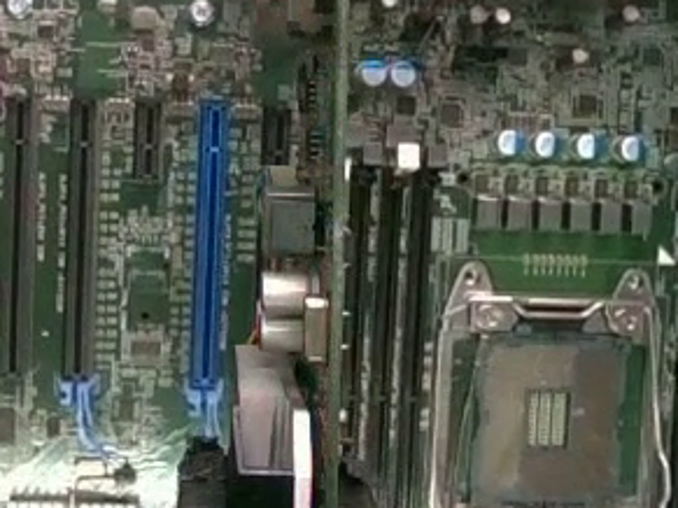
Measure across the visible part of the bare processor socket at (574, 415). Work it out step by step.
True span ≈ 7.9 cm
Endpoints: (429, 409), (659, 420)
Span in the image = √((659 − 429)² + (420 − 409)²) = 230 px
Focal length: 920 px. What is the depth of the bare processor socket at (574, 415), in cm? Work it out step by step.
Distance = focal length × true span ÷ span in the image = 920 × 7.9 ÷ 230 = 31.6 cm
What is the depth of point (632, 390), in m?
0.307
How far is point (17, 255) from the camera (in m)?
0.290
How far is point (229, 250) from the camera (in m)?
0.299
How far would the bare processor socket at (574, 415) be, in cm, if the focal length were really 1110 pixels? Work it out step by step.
Distance = focal length × true span ÷ span in the image = 1110 × 7.9 ÷ 230 = 38.1 cm
